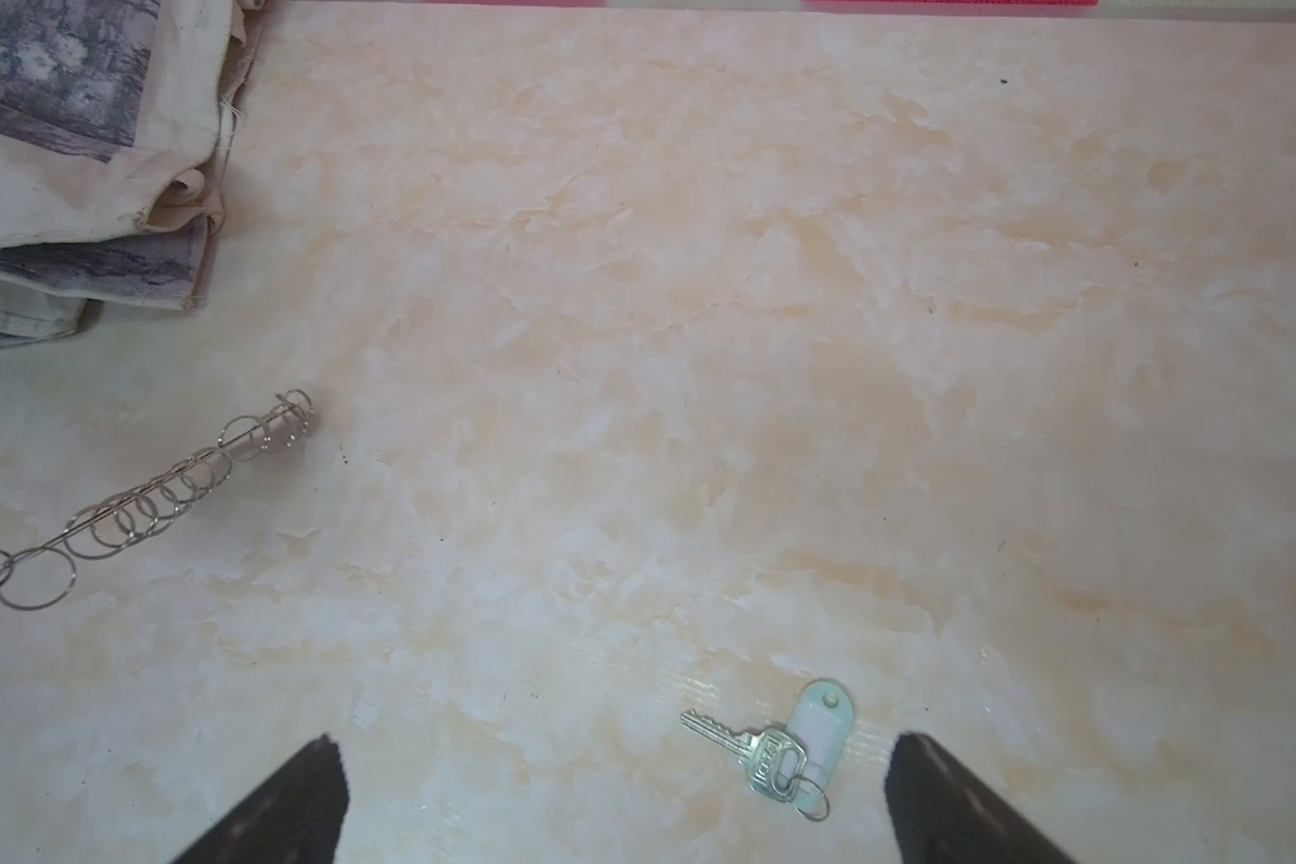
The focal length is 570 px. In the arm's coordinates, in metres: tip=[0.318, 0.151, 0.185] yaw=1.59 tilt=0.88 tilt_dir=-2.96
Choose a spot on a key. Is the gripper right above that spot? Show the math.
Key: at (753, 752)
Going straight down, the gripper lands at: (684, 734)
Gap right in the image ~ 0.029 m
Gap up in the image ~ -0.006 m
Image right, in the arm's axes = (cos(yaw), sin(yaw)) = (cos(1.59), sin(1.59)) = (-0.019, 1.000)
Image up, in the arm's axes = (-sin(yaw), cos(yaw)) = (-1.000, -0.019)
Move = gap right * image right + gap up * image up = 0.029 * (-0.019, 1.000) + (-0.006) * (-1.000, -0.019) = (0.005, 0.029) m
New position = tip + move = (0.318, 0.151) + (0.005, 0.029) = (0.323, 0.180) m
Length of the move = sqrt(0.005**2 + 0.029**2) = 0.029 m
Lined up (within 0.02 m)? 0.029 >= 0.02, so no
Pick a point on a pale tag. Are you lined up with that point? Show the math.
Pale tag: at (821, 731)
Going straight down, the gripper lands at: (684, 734)
Gap right in the image ~ 0.058 m
Gap up in the image ~ 0.002 m
Image right, in the arm's axes = (cos(yaw), sin(yaw)) = (cos(1.59), sin(1.59)) = (-0.019, 1.000)
Image up, in the arm's axes = (-sin(yaw), cos(yaw)) = (-1.000, -0.019)
Move = gap right * image right + gap up * image up = 0.058 * (-0.019, 1.000) + 0.002 * (-1.000, -0.019) = (-0.003, 0.058) m
New position = tip + move = (0.318, 0.151) + (-0.003, 0.058) = (0.315, 0.209) m
Length of the move = sqrt((-0.003)**2 + 0.058**2) = 0.058 m
Lined up (within 0.02 m)? 0.058 >= 0.02, so no
